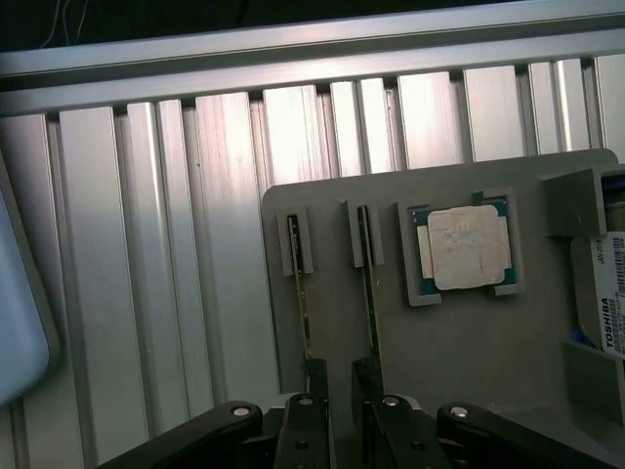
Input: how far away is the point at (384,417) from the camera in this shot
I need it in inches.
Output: 3.8 in
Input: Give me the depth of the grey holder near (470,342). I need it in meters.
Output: 0.217 m
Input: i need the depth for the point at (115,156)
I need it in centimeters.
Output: 22.3 cm
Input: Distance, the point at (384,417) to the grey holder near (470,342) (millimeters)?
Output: 142 mm
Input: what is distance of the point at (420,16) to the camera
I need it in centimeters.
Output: 22.7 cm
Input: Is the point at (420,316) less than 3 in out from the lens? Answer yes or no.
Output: no
